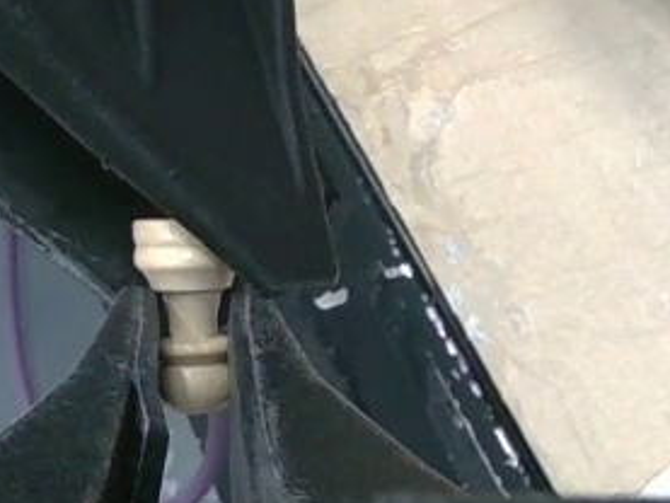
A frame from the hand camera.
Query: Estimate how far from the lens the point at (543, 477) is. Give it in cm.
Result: 36.0 cm
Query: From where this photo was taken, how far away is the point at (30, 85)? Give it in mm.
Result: 129 mm
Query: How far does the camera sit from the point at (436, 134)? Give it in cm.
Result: 41.0 cm
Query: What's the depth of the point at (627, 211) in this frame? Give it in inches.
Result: 14.5 in
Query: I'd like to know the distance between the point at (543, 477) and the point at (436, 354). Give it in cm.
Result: 5.6 cm
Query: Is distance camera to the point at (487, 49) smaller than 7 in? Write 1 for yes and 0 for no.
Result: 0
